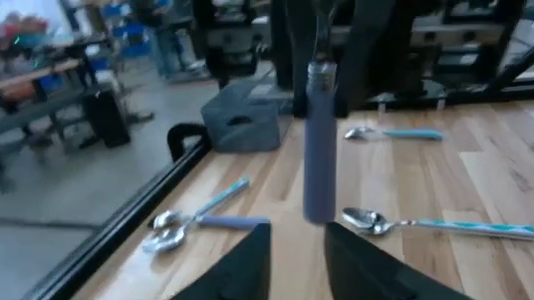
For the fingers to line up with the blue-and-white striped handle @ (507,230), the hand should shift eight inches right.
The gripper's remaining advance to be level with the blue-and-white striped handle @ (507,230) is seven inches.
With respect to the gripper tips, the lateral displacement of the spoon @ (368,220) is four inches right.
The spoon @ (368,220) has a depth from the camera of thirteen inches.
